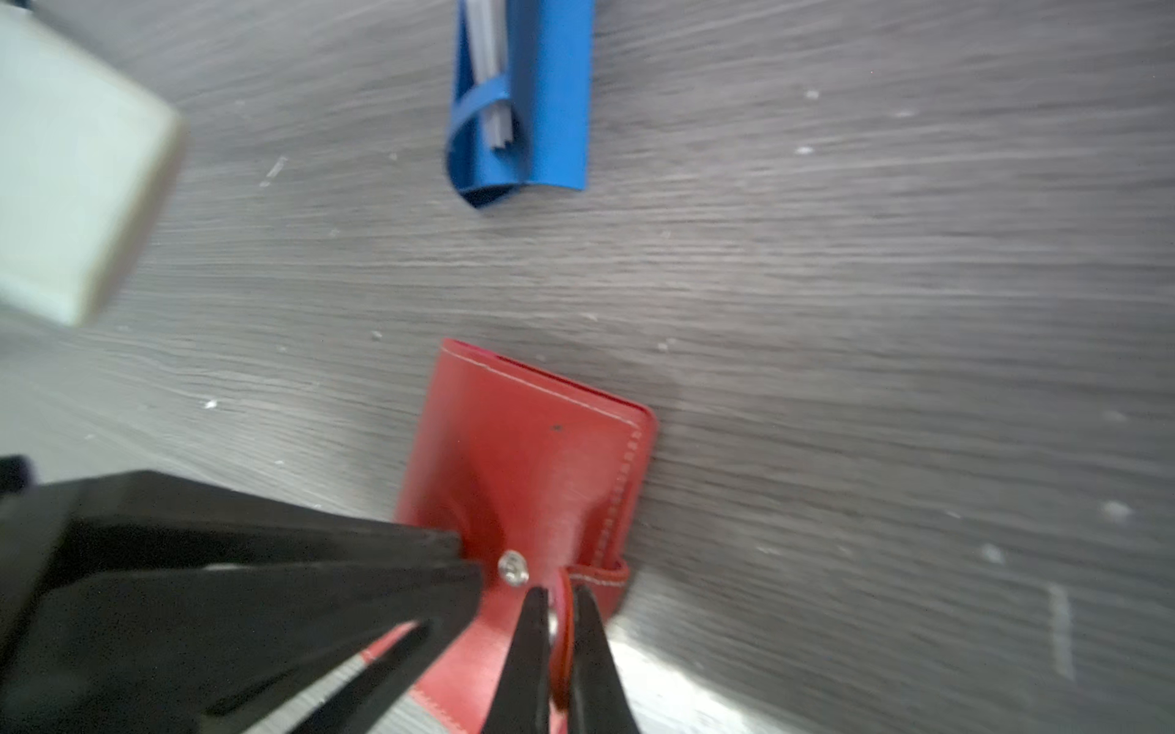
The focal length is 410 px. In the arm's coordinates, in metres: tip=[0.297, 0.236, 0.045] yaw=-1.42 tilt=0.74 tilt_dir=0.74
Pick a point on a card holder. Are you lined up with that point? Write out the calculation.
Card holder: at (527, 457)
Spot straight below the gripper: (581, 586)
Error right in the image ~ -0.016 m
Error up in the image ~ 0.030 m
Image right, in the arm's axes = (cos(yaw), sin(yaw)) = (cos(-1.42), sin(-1.42)) = (0.150, -0.989)
Image up, in the arm's axes = (-sin(yaw), cos(yaw)) = (0.989, 0.150)
Move = error right * image right + error up * image up = -0.016 * (0.150, -0.989) + 0.030 * (0.989, 0.150) = (0.027, 0.020) m
Goal = tip + move = (0.297, 0.236) + (0.027, 0.020) = (0.324, 0.256) m
Distance to move = sqrt(0.027**2 + 0.020**2) = 0.034 m
Lined up (within 0.02 m)? 0.034 >= 0.02, so no
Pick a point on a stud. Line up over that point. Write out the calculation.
Stud: at (514, 568)
Spot straight below the gripper: (581, 586)
Error right in the image ~ -0.020 m
Error up in the image ~ 0.002 m
Image right, in the arm's axes = (cos(yaw), sin(yaw)) = (cos(-1.42), sin(-1.42)) = (0.150, -0.989)
Image up, in the arm's axes = (-sin(yaw), cos(yaw)) = (0.989, 0.150)
Move = error right * image right + error up * image up = -0.020 * (0.150, -0.989) + 0.002 * (0.989, 0.150) = (-0.001, 0.020) m
Goal = tip + move = (0.297, 0.236) + (-0.001, 0.020) = (0.296, 0.256) m
Distance to move = sqrt((-0.001)**2 + 0.020**2) = 0.02002 m
Lined up to begin with (within 0.02 m)? 0.02002 >= 0.02, so no
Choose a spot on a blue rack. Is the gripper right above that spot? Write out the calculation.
Blue rack: at (547, 103)
Spot straight below the gripper: (581, 586)
Error right in the image ~ -0.012 m
Error up in the image ~ 0.134 m
Image right, in the arm's axes = (cos(yaw), sin(yaw)) = (cos(-1.42), sin(-1.42)) = (0.150, -0.989)
Image up, in the arm's axes = (-sin(yaw), cos(yaw)) = (0.989, 0.150)
Move = error right * image right + error up * image up = -0.012 * (0.150, -0.989) + 0.134 * (0.989, 0.150) = (0.131, 0.032) m
Goal = tip + move = (0.297, 0.236) + (0.131, 0.032) = (0.428, 0.268) m
Distance to move = sqrt(0.131**2 + 0.032**2) = 0.135 m
Lined up (within 0.02 m)? 0.135 >= 0.02, so no
